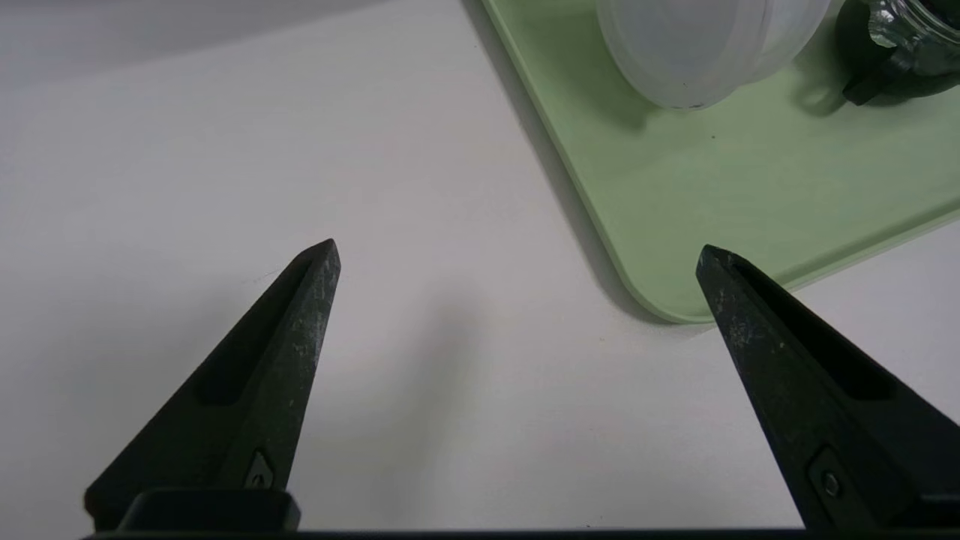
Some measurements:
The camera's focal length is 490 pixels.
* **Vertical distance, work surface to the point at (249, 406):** 5.2 inches.
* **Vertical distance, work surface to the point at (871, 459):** 5.7 inches.
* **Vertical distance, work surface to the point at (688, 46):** 1.9 inches.
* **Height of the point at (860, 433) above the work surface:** 5.7 inches.
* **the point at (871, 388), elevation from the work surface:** 5.5 inches.
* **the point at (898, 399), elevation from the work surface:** 5.6 inches.
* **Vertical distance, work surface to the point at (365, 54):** 0.0 inches.
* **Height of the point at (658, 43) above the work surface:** 1.4 inches.
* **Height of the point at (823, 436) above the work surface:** 5.3 inches.
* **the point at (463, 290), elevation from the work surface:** 0.0 inches.
